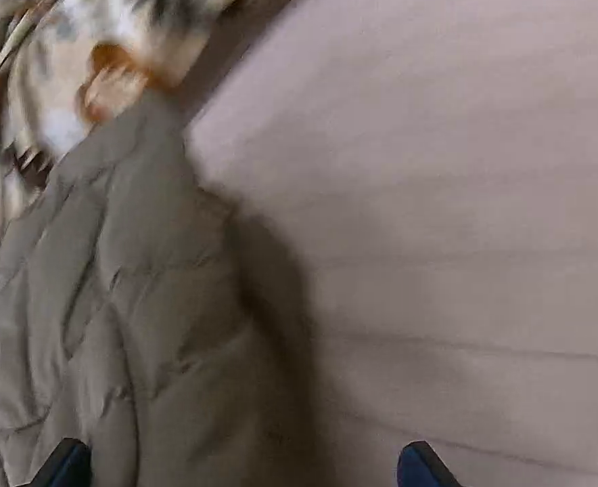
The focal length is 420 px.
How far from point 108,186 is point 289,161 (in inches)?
4.43

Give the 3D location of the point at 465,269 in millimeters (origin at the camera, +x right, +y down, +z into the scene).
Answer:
(63, 8, 148)

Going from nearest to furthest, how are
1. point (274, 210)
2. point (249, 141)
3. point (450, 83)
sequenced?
point (450, 83) → point (274, 210) → point (249, 141)

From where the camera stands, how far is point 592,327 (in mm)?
106

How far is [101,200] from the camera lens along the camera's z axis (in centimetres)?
18.6

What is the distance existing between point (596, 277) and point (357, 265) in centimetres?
10.3

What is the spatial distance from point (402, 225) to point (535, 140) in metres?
0.071

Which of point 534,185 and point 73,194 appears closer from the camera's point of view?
point 534,185

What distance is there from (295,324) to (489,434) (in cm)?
10.6

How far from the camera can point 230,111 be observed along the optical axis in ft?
1.184

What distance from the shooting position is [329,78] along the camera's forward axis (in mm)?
270

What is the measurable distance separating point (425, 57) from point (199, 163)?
8.52 inches

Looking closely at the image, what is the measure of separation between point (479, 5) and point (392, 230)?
0.155 meters

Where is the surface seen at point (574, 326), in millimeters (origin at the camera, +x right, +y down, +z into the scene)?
(89, 21, 111)

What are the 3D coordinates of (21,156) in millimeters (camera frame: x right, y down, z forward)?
(-328, -124, 422)

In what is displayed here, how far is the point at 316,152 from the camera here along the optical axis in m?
0.243

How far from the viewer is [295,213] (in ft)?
0.761

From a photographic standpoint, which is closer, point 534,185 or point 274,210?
point 534,185

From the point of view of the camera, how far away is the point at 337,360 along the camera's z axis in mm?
170

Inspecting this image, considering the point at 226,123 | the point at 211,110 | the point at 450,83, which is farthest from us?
the point at 211,110

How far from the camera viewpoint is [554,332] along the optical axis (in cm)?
11.5

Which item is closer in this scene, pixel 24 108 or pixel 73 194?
pixel 73 194

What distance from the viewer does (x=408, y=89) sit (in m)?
0.212
